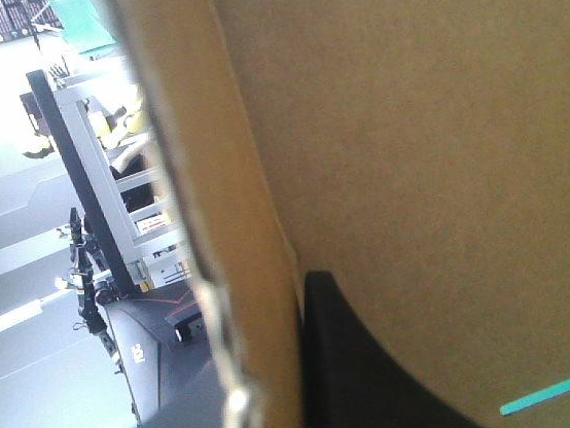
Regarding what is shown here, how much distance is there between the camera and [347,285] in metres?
0.157

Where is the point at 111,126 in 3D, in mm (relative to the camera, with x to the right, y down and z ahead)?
(-1212, -618, 3565)

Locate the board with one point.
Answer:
(433, 140)

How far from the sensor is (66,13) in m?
3.637

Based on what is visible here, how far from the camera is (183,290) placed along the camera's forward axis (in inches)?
73.13

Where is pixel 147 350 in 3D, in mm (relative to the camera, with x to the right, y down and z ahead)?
(-432, 427, 1660)

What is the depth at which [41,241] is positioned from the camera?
5331 mm

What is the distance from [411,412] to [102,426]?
4.103 metres

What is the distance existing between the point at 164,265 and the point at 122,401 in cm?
217.5

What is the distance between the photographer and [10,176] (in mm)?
5218

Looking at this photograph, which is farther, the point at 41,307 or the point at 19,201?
the point at 19,201

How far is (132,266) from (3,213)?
409.6 cm

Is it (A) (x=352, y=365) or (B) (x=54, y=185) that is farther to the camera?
(B) (x=54, y=185)

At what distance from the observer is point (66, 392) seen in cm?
396.8

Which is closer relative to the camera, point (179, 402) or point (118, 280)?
point (179, 402)

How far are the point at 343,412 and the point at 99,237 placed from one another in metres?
1.817

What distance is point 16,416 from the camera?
12.857 feet

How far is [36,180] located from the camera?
533.3 centimetres
